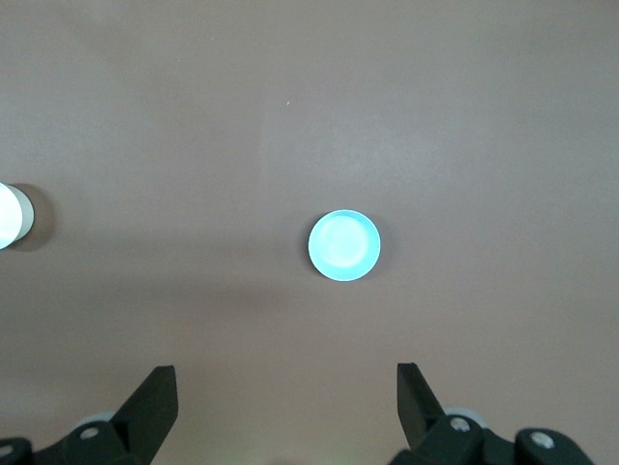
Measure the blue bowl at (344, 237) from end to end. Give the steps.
Physical span ≈ 12.3 cm
Opposite edges: (309, 245), (380, 245)
Span in pixels = 380 − 309 = 71 px
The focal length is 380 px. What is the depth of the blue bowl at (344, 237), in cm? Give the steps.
Distance from the camera = focal length × physical span ÷ span in pixels = 380 × 12.3 ÷ 71 = 65.8 cm
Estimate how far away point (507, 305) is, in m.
0.686
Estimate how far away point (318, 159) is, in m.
0.652
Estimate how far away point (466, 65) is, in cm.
63.4
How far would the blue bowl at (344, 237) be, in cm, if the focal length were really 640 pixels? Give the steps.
Distance from the camera = focal length × physical span ÷ span in pixels = 640 × 12.3 ÷ 71 = 110.9 cm
